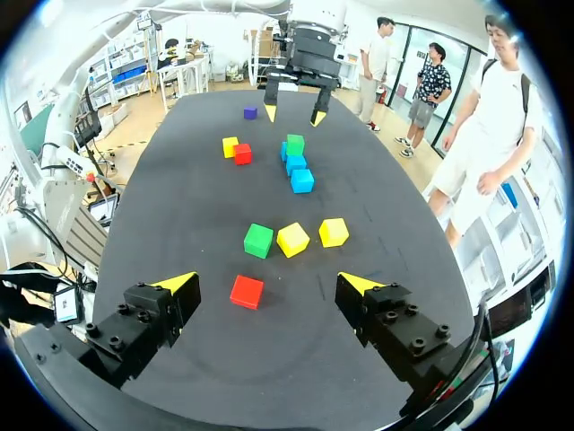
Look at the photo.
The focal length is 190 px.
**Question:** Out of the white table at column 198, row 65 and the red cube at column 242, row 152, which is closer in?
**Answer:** the red cube

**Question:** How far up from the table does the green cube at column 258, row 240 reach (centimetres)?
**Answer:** about 3.1 cm

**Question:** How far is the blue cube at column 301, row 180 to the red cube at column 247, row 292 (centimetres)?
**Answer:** about 19.6 cm

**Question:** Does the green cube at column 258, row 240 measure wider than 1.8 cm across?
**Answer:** yes

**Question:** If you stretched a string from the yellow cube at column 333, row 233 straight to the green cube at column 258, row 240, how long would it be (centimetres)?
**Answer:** about 10.0 cm

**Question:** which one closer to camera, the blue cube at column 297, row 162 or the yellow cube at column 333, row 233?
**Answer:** the yellow cube

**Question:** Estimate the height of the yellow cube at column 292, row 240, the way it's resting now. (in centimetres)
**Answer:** about 3.0 cm

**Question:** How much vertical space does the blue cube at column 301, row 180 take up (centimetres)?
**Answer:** about 3.0 cm

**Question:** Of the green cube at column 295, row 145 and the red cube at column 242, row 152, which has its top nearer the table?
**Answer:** the red cube

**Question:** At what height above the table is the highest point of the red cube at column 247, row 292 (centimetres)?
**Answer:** about 3.0 cm

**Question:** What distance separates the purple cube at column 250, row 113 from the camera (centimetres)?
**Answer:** about 47.7 cm

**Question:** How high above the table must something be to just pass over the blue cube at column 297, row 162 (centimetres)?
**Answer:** about 2.9 cm

